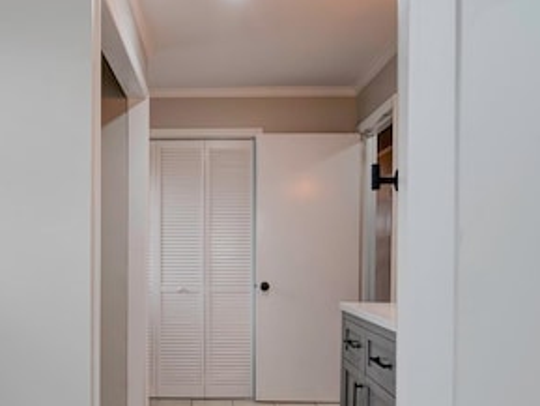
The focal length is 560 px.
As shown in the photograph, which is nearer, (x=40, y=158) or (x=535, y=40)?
(x=535, y=40)

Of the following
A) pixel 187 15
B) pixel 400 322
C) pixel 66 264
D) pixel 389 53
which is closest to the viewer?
pixel 400 322

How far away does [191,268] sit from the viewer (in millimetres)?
4474

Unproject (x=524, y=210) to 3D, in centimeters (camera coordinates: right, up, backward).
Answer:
(46, -2, -111)

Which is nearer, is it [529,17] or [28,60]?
[529,17]

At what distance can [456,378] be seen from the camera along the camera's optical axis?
3.51ft

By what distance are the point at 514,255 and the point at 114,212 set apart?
2.76 meters

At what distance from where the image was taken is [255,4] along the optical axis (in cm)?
321

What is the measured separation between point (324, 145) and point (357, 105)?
1.48 ft

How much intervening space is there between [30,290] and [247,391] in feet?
9.79

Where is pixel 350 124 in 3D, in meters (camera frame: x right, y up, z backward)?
(0.61, 0.60, -4.75)

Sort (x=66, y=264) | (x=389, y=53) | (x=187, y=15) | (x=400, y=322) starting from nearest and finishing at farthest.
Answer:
(x=400, y=322), (x=66, y=264), (x=187, y=15), (x=389, y=53)

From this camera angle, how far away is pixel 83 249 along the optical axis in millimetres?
1795

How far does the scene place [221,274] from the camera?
449 centimetres

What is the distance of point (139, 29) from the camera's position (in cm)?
328

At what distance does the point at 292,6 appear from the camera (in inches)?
129

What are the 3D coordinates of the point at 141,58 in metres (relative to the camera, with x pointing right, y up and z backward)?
(-0.79, 0.84, -3.44)

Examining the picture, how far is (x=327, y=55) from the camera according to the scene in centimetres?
403

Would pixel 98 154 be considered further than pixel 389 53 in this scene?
No

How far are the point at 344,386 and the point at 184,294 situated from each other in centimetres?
221

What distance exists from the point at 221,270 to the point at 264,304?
439mm

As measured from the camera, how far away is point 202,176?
4537mm

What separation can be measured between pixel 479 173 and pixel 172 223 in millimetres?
3585
